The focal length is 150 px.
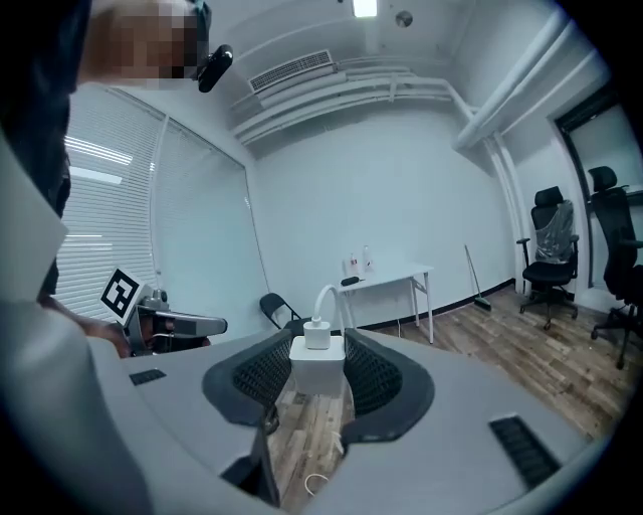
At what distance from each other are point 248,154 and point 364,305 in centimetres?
258.3

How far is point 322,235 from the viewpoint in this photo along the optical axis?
71.11 inches

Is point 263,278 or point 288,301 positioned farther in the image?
point 288,301

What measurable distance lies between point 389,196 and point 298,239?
121.1 cm

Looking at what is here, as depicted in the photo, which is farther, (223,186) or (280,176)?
(280,176)

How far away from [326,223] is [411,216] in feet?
3.351

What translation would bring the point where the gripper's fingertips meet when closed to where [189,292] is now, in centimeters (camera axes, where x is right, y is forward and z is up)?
(-85.4, 70.3, -19.8)

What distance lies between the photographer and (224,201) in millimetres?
1316

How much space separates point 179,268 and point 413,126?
9.642 feet

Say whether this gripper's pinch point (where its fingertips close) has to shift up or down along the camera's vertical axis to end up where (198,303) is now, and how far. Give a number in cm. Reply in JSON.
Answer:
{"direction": "down", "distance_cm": 28.2}

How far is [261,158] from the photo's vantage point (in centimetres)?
192.3

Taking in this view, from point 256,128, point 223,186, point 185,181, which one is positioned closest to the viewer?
point 185,181

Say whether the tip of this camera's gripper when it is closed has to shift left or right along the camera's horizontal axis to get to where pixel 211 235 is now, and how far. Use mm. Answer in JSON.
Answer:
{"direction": "left", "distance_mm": 890}

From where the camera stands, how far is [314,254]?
1.834 meters

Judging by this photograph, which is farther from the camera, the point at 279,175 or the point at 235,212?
the point at 279,175

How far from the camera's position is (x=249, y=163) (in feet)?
5.963

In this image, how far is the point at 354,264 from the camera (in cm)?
174.0

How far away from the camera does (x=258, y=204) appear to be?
6.191ft

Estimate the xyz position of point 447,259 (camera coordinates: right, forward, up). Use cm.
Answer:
(156.4, 152.6, -5.6)

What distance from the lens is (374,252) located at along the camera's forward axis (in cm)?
169.7

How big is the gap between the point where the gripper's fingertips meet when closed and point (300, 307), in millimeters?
1922

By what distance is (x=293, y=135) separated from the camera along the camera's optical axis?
1816 mm

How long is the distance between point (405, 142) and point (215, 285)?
8.545ft

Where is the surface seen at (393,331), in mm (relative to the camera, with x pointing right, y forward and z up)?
(884, 1592, -920)

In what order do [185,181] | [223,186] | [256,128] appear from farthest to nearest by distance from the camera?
1. [256,128]
2. [223,186]
3. [185,181]

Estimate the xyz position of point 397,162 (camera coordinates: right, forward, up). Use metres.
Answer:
(0.962, 1.581, 1.133)

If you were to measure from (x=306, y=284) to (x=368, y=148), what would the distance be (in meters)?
1.893
